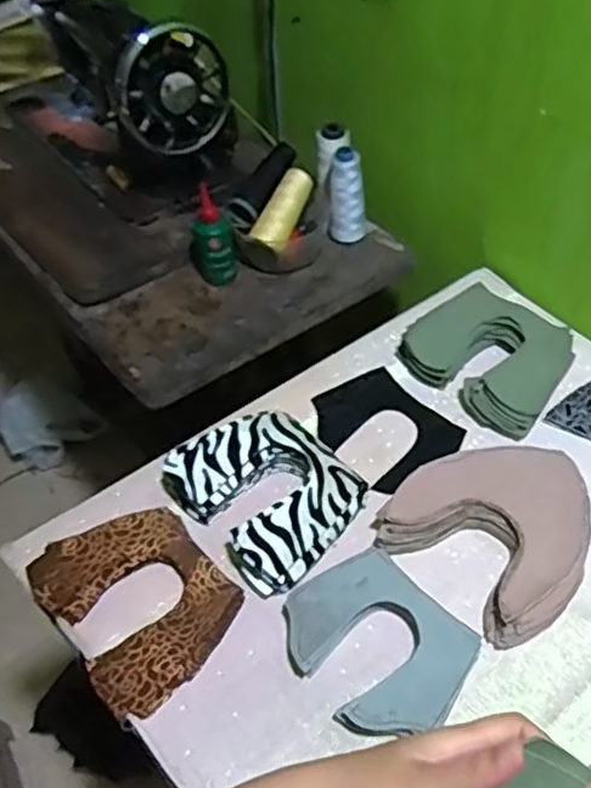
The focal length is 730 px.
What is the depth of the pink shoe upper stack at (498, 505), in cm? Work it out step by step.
Edges: (407, 476), (563, 612)
Actual size: about 18.8 cm
Apparent size = sqrt((563 - 407)^2 + (612 - 476)^2) = 207 px
Distance from the camera = focal length * actual size / apparent size = 730 * 18.8 / 207 = 66.3 cm
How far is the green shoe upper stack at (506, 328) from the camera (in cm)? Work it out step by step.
Edges: (408, 326), (545, 408)
Actual size: about 17.1 cm
Apparent size = sqrt((545 - 408)^2 + (408 - 326)^2) = 160 px
Distance from the camera = focal length * actual size / apparent size = 730 * 17.1 / 160 = 78.0 cm
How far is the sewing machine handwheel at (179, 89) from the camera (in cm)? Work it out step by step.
Edges: (171, 22), (171, 158)
Actual size: about 15.5 cm
Apparent size = 158 - 22 = 136 px
Distance from the camera = focal length * actual size / apparent size = 730 * 15.5 / 136 = 83.2 cm
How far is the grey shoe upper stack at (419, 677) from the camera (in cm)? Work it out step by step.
Edges: (290, 592), (442, 726)
Actual size: about 16.4 cm
Apparent size = sqrt((442 - 290)^2 + (726 - 592)^2) = 203 px
Distance from the camera = focal length * actual size / apparent size = 730 * 16.4 / 203 = 59.0 cm
